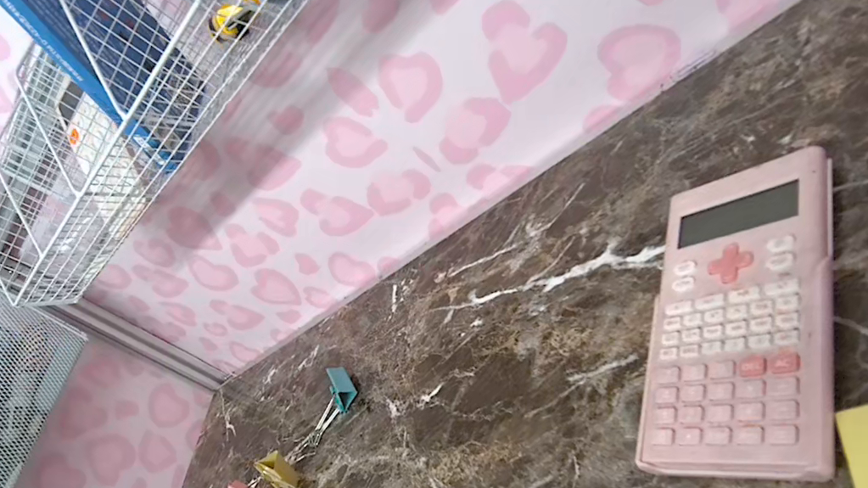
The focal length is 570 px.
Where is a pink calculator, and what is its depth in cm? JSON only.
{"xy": [740, 361], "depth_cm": 27.3}
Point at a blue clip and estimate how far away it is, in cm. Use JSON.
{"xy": [344, 390], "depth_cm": 58.0}
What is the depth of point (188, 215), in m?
0.71
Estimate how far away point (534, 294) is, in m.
0.44
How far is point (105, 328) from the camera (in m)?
0.90
